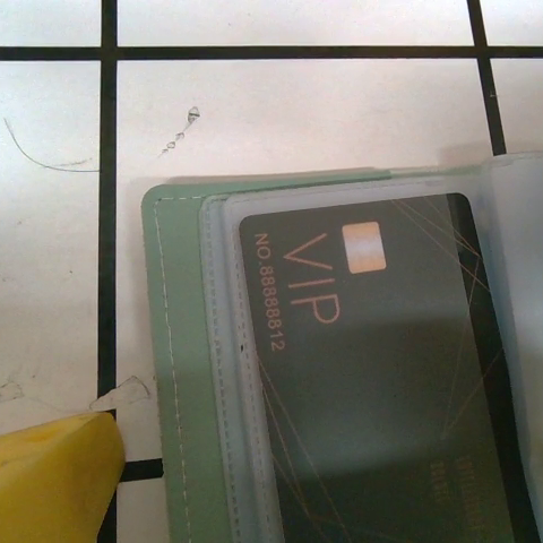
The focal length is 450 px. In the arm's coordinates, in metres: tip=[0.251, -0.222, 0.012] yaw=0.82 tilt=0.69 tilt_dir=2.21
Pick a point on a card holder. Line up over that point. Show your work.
Card holder: pixel (181, 375)
Spot straight below the gripper: (338, 437)
Error right in the image ≈ -0.034 m
Error up in the image ≈ 0.012 m
Image right, in the arm's axes = (cos(yaw), sin(yaw)) = (cos(0.82), sin(0.82)) = (0.682, 0.731)
Image up, in the arm's axes = (-sin(yaw), cos(yaw)) = (-0.731, 0.682)
Move = error right × image right + error up × image up = -0.034 × (0.682, 0.731) + 0.012 × (-0.731, 0.682) = (-0.032, -0.017) m
Goal = tip + move = (0.251, -0.222) + (-0.032, -0.017) = (0.219, -0.239) m
Length of the move = √((-0.032)² + (-0.017)²) = 0.036 m
Already lined up (within 0.02 m)? 0.036 ≥ 0.02, so no
